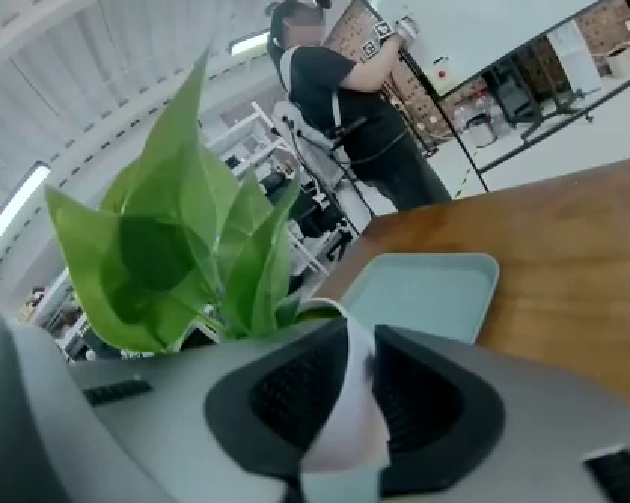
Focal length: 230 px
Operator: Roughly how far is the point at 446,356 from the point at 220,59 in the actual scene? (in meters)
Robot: 3.715 m
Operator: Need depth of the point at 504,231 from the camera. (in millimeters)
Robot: 231 mm
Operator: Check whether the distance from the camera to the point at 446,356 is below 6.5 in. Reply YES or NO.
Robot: YES
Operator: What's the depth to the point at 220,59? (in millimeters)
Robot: 2372 mm
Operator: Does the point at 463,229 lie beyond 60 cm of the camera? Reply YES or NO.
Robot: NO
